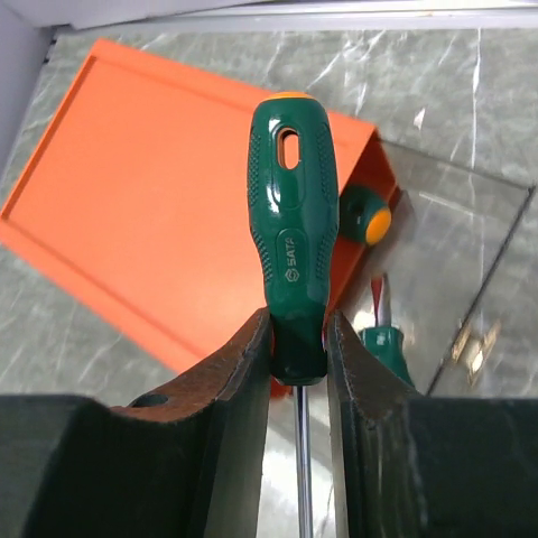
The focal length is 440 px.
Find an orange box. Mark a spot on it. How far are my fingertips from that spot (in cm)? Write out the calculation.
Where the fingertips would meet: at (299, 321), depth ≈ 14.9 cm
Orange box: at (126, 206), depth ≈ 27.4 cm
Ahead = object depth − fingertip depth = 27.4 − 14.9 = 12.5 cm
Right of the fingertips ≈ -11.3 cm
Down from the fingertips ≈ -5.6 cm
Total distance = √(ahead² + right² + down²) = √(12.5² + (-11.3)² + (-5.6)²) = 17.8 cm
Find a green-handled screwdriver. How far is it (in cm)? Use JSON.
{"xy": [293, 196], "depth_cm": 12.5}
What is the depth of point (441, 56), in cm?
38.6
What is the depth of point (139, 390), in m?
0.41
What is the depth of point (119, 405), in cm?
41.8
